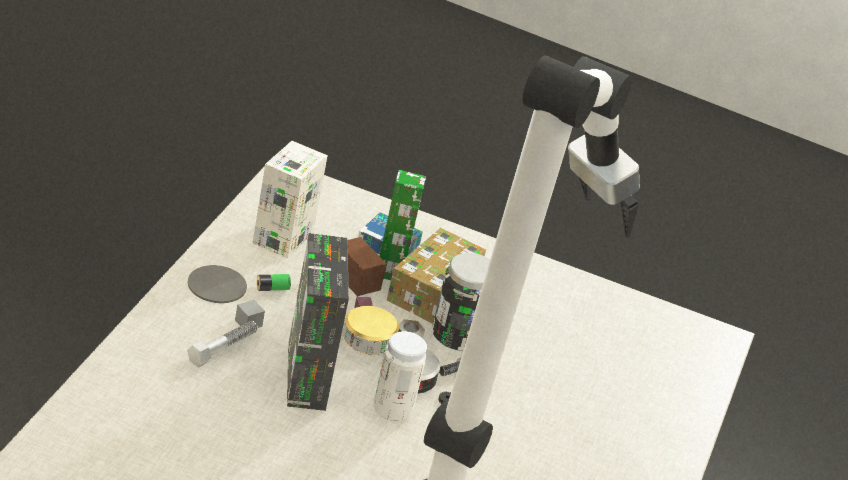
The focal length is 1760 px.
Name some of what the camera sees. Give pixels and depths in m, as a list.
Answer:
- jar [400,376]: 2.533 m
- can [369,329]: 2.698 m

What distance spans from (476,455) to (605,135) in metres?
0.478

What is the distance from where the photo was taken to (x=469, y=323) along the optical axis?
2717mm

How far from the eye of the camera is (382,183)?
4.569 metres

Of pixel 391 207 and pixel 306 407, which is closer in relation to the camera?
pixel 306 407

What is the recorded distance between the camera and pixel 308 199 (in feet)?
9.341

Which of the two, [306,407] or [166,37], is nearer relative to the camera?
[306,407]

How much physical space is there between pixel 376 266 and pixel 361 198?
276mm

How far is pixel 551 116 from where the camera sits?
2090 mm

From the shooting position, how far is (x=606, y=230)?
4587mm

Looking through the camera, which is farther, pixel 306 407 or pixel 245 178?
pixel 245 178

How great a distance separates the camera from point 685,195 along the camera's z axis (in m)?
4.804

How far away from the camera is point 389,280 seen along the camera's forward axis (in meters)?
2.871

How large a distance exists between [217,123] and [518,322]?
199.2 centimetres

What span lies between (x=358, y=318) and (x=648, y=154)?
2377mm

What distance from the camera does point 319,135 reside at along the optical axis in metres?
4.702

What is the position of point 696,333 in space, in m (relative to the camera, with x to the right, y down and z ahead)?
(0.452, 0.155, 2.911)

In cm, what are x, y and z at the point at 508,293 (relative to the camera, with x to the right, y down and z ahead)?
(10.7, 6.8, 221.6)
